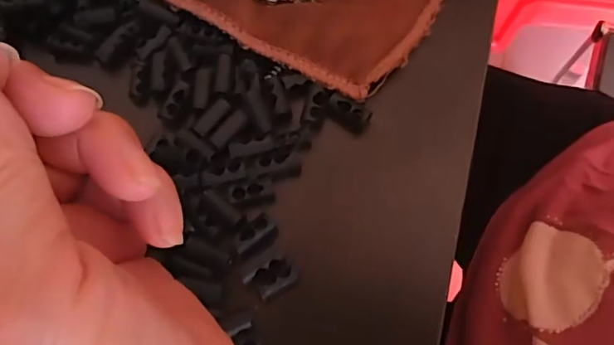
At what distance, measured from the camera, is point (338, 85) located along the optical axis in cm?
22.0

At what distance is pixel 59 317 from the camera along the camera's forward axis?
0.322ft

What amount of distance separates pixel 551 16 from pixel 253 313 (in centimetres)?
97.9

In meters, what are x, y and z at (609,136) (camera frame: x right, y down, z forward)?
(0.219, -0.026, 0.384)

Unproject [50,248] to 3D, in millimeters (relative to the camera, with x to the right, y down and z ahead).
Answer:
(-50, 15, 104)

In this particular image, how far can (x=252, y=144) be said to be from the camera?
21.5 centimetres

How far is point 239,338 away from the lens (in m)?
0.190

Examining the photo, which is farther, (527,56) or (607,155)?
(527,56)

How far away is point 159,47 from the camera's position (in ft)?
0.753

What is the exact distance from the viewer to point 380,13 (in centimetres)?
23.2

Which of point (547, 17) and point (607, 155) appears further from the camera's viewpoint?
point (547, 17)

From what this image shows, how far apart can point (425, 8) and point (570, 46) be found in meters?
0.923

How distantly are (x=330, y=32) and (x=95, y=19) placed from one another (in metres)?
0.106

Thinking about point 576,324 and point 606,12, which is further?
point 606,12

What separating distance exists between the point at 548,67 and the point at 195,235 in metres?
1.041

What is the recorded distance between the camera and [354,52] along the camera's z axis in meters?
0.223

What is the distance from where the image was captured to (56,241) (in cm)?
10.5

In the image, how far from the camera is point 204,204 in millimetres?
209

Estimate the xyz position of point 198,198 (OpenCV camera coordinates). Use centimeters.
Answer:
(-4.3, 1.0, 21.0)

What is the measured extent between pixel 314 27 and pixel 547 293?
7.69 inches

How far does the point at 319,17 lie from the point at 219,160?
0.250 ft

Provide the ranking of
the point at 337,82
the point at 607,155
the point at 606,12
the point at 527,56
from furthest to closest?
the point at 527,56 → the point at 606,12 → the point at 607,155 → the point at 337,82

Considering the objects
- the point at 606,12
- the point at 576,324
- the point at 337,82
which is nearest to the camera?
the point at 337,82
